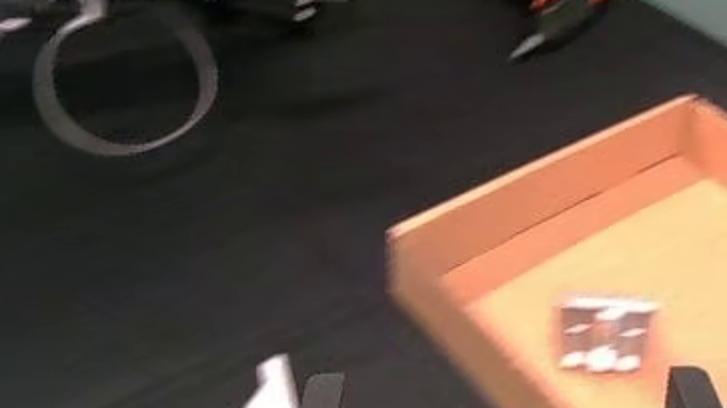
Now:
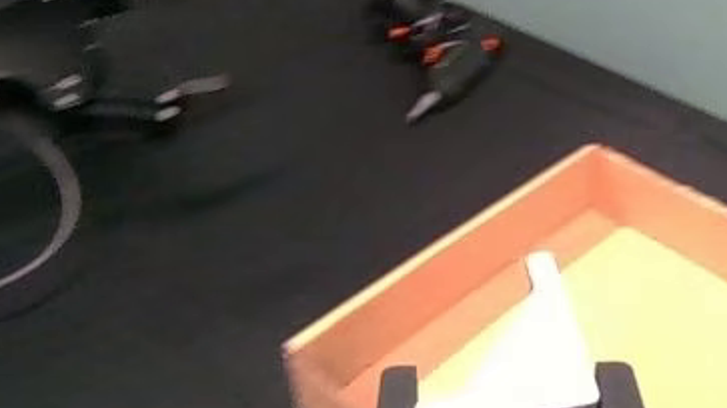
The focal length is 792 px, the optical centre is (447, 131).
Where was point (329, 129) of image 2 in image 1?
[438, 57]
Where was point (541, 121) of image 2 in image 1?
[638, 73]
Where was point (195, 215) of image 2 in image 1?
[312, 117]
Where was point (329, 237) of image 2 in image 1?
[431, 151]
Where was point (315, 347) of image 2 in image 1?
[418, 235]
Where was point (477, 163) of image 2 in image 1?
[574, 103]
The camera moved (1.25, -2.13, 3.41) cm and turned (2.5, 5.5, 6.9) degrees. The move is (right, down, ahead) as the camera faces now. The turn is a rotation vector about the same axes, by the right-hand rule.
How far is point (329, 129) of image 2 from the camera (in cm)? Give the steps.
In image 1: (438, 57)
Lens distortion: small
Corrected for the turn = (438, 57) rotated by (-2.5, -5.5, -6.9) degrees = (355, 98)
Parallax in y = 98 - 129 = -31 px
Pixels from centre = 98 - 131 = -33 px
Depth = (focal length * move down - pixels from centre * move ahead) / parallax = (792 * (-2.13) - (-33) * 3.41) / (-31) = (-1686.96 - (-112.53)) / (-31) = -1574.43 / (-31) = 50.8 cm
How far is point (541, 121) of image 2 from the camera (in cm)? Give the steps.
In image 1: (638, 73)
Lens distortion: small
Corrected for the turn = (638, 73) rotated by (-2.5, -5.5, -6.9) degrees = (553, 91)
Parallax in y = 91 - 121 = -30 px
Pixels from centre = 91 - 131 = -40 px
Depth = (focal length * move down - pixels from centre * move ahead) / parallax = (792 * (-2.13) - (-40) * 3.41) / (-30) = (-1686.96 - (-136.4)) / (-30) = -1550.56 / (-30) = 51.7 cm
